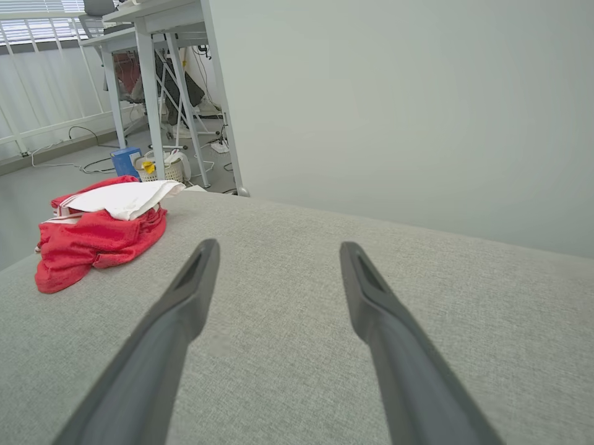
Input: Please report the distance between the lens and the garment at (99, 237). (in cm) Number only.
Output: 35.0
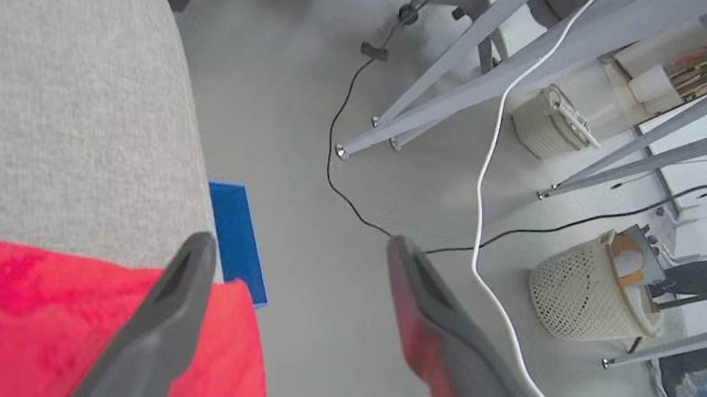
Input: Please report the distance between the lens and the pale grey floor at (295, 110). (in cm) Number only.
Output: 101.4
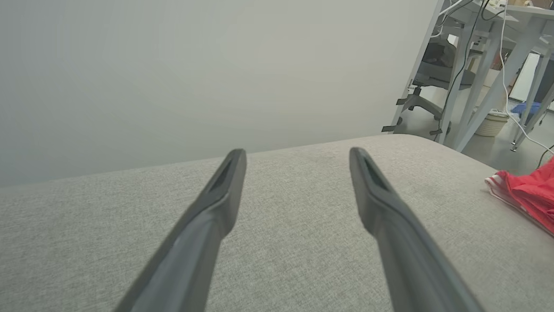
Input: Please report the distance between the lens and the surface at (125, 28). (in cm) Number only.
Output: 36.1
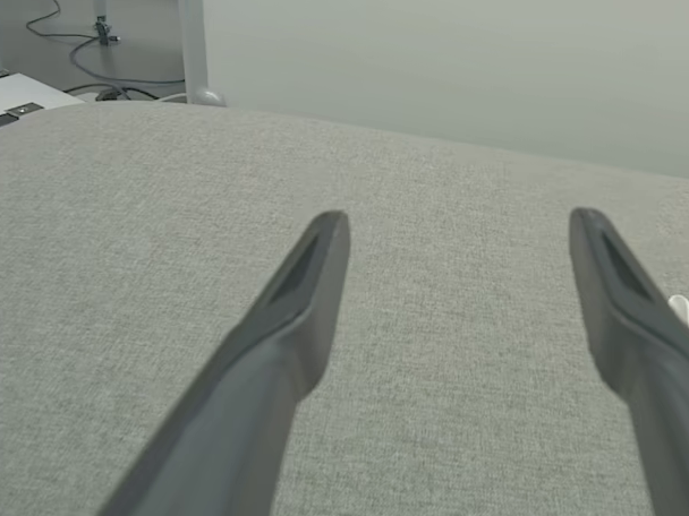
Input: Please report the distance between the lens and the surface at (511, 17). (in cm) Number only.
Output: 51.7
